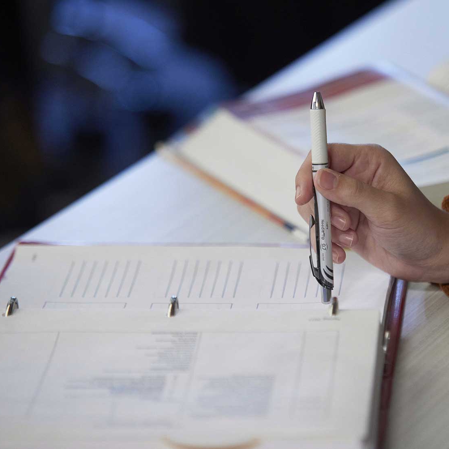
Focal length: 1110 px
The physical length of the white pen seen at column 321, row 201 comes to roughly 5.6 inches.
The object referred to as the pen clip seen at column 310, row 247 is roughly 1.8 inches long.
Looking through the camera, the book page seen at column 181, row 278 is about 30.6 inches away.
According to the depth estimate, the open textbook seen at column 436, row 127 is 36.3 inches from the camera.
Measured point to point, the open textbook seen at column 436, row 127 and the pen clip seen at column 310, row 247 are 8.8 inches apart.
